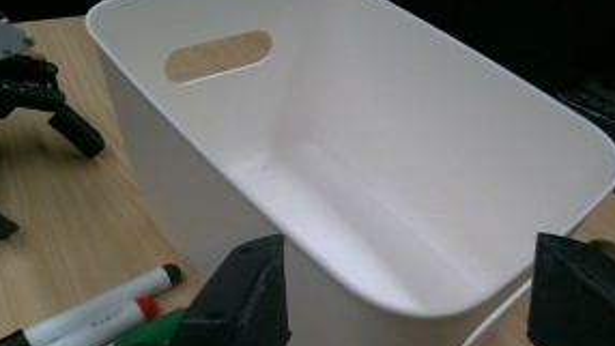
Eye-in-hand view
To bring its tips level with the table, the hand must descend 18.7cm.
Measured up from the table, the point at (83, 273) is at 0.0cm.
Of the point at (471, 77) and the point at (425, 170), the point at (425, 170) is lower.
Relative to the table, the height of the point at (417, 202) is 2.3cm.
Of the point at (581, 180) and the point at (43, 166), the point at (43, 166) is lower.
